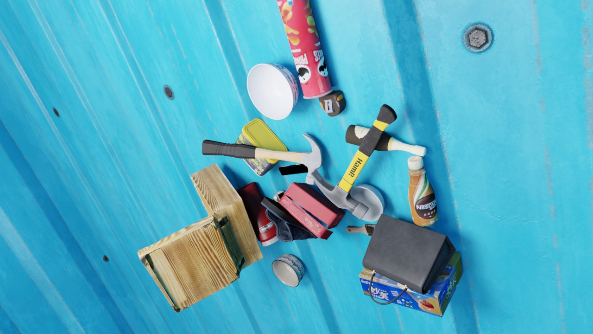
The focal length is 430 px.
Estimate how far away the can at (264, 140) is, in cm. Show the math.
Edges: (242, 128), (275, 164)
Actual span: about 14.1 cm
Span in the image = sqrt((275 - 242)^2 + (164 - 128)^2) = 49 px
Depth = focal length * actual span / span in the image = 430 * 14.1 / 49 = 123.7 cm
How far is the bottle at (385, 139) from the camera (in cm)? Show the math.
Edges: (346, 132), (426, 152)
Actual span: about 18.7 cm
Span in the image = sqrt((426 - 346)^2 + (152 - 132)^2) = 82 px
Depth = focal length * actual span / span in the image = 430 * 18.7 / 82 = 98.1 cm
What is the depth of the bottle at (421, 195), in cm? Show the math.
Edges: (414, 155), (427, 226)
Actual span: about 16.4 cm
Span in the image = sqrt((427 - 414)^2 + (226 - 155)^2) = 72 px
Depth = focal length * actual span / span in the image = 430 * 16.4 / 72 = 97.9 cm
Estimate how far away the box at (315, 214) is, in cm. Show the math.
Edges: (286, 189), (335, 227)
Actual span: about 16.8 cm
Span in the image = sqrt((335 - 286)^2 + (227 - 189)^2) = 62 px
Depth = focal length * actual span / span in the image = 430 * 16.8 / 62 = 116.5 cm
